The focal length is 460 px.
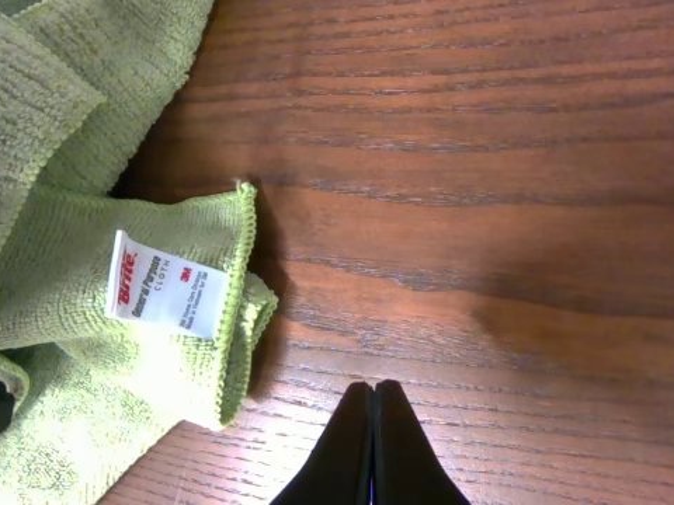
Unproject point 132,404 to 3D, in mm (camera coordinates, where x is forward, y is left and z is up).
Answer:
(168, 73, -54)

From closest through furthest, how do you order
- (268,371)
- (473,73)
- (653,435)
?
(653,435), (473,73), (268,371)

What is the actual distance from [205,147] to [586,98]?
0.128m

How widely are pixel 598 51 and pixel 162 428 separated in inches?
7.32

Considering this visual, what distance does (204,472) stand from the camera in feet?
0.533

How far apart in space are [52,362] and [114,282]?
91 mm

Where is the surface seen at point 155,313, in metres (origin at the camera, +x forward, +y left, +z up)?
(0.129, 0.050, -0.017)

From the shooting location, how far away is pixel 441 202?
136 millimetres

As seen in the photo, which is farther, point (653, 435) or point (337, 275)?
point (337, 275)

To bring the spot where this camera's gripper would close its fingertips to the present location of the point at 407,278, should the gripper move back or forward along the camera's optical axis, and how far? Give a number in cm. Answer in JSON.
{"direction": "forward", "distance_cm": 4.4}

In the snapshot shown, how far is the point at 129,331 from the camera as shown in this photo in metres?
0.148

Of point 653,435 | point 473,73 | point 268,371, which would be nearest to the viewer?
point 653,435

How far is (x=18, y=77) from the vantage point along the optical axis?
139 millimetres

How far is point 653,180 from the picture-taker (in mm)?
114

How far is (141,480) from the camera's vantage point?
17.3 cm

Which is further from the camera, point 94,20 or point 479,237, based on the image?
point 94,20

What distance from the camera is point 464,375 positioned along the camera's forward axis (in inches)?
5.13

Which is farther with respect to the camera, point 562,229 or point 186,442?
point 186,442

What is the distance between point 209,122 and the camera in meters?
0.172

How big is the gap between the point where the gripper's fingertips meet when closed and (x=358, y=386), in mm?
10

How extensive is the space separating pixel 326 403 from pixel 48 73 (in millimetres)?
132

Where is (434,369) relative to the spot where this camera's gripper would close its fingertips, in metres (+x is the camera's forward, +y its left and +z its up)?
(0.039, -0.022, 0.000)

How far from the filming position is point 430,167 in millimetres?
138

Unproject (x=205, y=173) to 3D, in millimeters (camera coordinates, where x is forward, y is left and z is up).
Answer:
(171, 48, 29)

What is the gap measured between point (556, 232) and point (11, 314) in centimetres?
16.3

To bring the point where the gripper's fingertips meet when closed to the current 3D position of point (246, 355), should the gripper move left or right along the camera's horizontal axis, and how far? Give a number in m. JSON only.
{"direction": "left", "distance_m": 0.036}

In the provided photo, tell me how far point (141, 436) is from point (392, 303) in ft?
0.344
